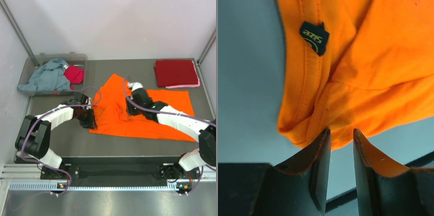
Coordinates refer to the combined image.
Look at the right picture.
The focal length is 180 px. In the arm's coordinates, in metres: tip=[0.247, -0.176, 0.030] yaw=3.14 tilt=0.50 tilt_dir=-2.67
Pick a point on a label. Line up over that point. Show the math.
Label: pixel (314, 37)
Going straight down, the gripper lands at: (338, 129)
Gap right in the picture ≈ -0.015 m
Gap up in the picture ≈ 0.079 m
Picture right, in the arm's axes = (cos(yaw), sin(yaw)) = (cos(3.14), sin(3.14)) = (-1.000, 0.002)
Picture up, in the arm's axes = (-sin(yaw), cos(yaw)) = (-0.002, -1.000)
Move = gap right × picture right + gap up × picture up = -0.015 × (-1.000, 0.002) + 0.079 × (-0.002, -1.000) = (0.015, -0.079) m
Goal = tip + move = (0.247, -0.176) + (0.015, -0.079) = (0.262, -0.255) m
Length of the move = √(0.015² + (-0.079)²) = 0.080 m
Lined up before moving (within 0.02 m)? 0.080 ≥ 0.02, so no
